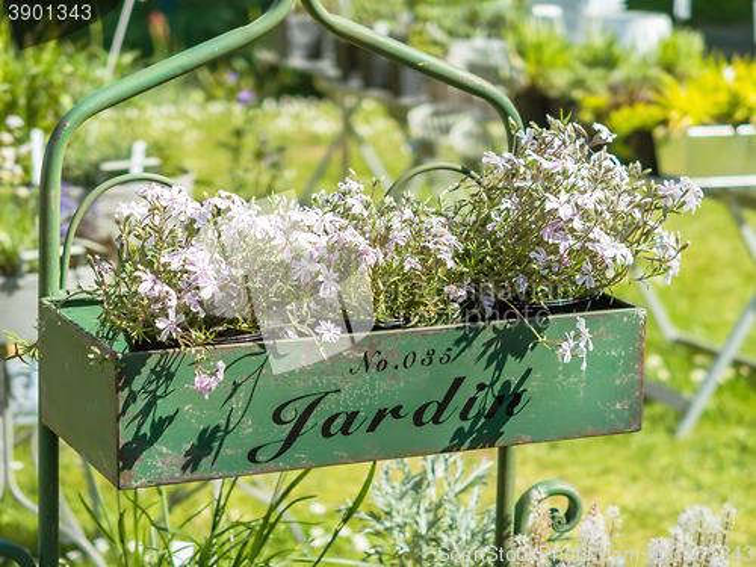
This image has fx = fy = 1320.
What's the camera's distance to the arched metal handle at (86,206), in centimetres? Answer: About 97.5 centimetres.
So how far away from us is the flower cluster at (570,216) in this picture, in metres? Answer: Somewhere near 0.932 metres.
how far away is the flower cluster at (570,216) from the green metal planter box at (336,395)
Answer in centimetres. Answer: That's roughly 20.8 centimetres.
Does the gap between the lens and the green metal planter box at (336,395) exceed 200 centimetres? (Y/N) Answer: N
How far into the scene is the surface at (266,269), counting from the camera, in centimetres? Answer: I'd estimate 91.9 centimetres.
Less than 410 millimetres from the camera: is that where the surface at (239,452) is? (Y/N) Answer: N
